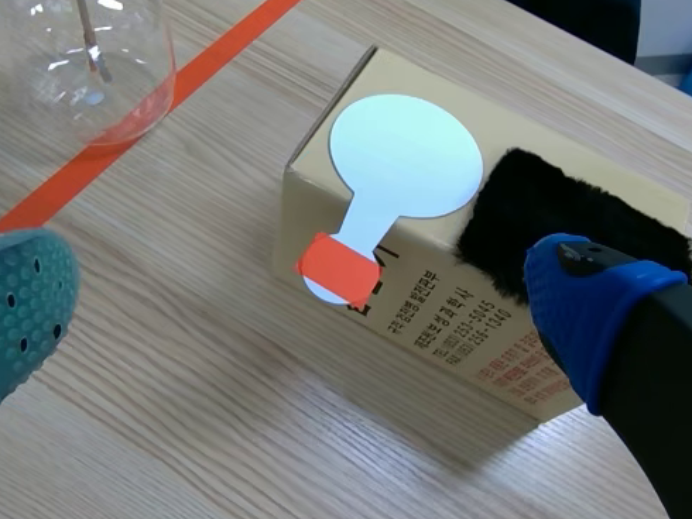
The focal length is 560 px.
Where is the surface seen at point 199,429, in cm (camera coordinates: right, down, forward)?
(-7.2, 8.4, 27.7)

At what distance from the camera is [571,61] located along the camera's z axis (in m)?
0.468

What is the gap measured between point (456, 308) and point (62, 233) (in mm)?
222

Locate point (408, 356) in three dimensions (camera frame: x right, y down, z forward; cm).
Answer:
(3.5, 5.4, 31.4)

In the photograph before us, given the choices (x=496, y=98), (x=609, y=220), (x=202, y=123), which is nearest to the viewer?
(x=609, y=220)

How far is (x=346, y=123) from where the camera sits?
0.252m

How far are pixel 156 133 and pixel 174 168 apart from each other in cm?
3.1

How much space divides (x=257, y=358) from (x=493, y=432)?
5.26 inches

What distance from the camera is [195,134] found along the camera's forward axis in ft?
1.185

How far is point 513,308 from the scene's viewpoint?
0.231m

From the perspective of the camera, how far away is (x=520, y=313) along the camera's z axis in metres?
0.230

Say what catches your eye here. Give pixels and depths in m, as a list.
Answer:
- box [456, 330]: 0.267 m

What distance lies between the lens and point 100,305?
297 mm

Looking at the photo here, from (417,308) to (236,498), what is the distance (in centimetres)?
12.5

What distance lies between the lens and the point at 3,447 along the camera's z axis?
25.7 centimetres

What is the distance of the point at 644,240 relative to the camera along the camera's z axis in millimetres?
237

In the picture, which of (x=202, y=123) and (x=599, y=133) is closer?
(x=202, y=123)

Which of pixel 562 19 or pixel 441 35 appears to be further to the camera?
pixel 562 19
